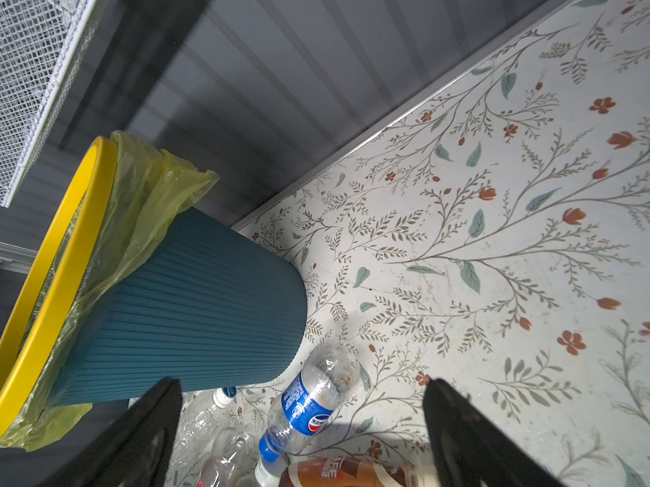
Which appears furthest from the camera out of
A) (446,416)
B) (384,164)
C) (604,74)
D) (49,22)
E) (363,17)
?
(384,164)

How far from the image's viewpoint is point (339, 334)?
0.38 metres

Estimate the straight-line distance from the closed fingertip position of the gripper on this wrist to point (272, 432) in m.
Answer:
0.29

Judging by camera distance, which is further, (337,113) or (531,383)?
(337,113)

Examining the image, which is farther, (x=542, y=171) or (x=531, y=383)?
(x=542, y=171)

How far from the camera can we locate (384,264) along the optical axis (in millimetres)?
368

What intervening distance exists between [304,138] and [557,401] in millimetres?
449

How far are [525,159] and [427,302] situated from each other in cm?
17.5

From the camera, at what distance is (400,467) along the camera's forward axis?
11.17 inches

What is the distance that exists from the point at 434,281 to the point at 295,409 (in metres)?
0.21

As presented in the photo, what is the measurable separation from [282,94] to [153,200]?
27.3 cm

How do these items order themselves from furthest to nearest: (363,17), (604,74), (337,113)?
(337,113) > (363,17) > (604,74)

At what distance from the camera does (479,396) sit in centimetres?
26.8

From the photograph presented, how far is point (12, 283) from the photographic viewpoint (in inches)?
24.49

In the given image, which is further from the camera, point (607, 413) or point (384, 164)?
point (384, 164)

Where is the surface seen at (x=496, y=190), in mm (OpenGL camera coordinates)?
(185, 55, -314)

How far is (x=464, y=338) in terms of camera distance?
0.29 m

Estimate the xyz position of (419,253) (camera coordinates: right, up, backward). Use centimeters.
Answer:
(11.3, -1.1, -34.4)

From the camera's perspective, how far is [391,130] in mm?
430

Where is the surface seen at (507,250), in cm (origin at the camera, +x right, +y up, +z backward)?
(18.2, -0.6, -29.1)

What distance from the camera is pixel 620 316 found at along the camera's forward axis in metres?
0.23

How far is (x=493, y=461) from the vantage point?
66 millimetres

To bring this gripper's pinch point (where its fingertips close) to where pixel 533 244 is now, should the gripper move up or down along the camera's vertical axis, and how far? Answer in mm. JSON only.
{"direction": "up", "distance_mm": 48}

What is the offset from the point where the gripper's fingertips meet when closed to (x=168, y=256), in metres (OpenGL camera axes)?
(-0.137, 0.037, -0.148)

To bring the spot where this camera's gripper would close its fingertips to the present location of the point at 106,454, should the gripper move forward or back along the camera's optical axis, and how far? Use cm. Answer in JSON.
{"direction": "back", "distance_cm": 3.5}

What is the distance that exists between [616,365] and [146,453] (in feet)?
1.02

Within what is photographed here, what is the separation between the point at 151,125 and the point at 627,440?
61.8 cm
